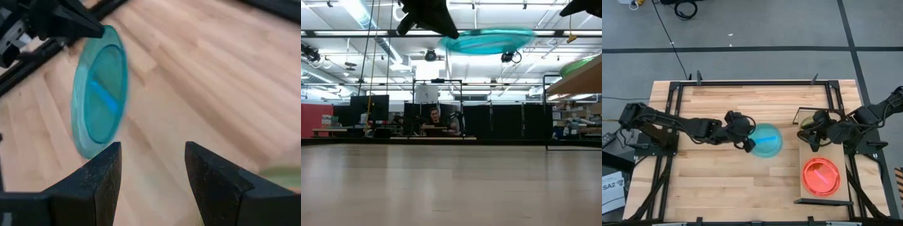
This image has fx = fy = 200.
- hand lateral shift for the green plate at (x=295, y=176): right: 12 centimetres
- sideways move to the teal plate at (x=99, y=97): left: 6 centimetres
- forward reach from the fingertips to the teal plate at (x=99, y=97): 14 centimetres
